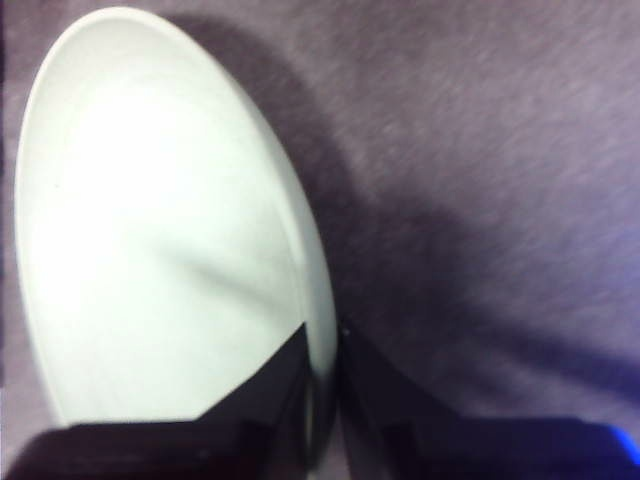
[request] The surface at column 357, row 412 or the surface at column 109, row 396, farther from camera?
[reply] The surface at column 109, row 396
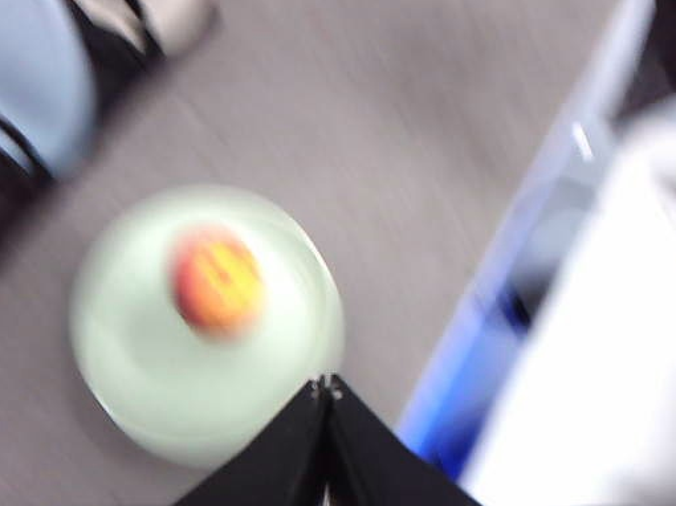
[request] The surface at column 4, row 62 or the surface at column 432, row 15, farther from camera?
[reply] The surface at column 432, row 15
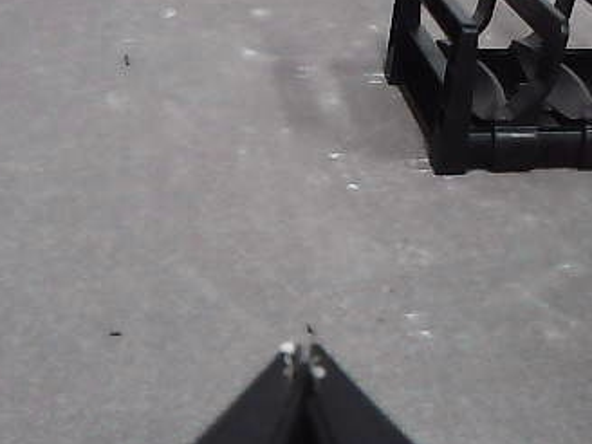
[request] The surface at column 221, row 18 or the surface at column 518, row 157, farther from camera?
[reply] The surface at column 221, row 18
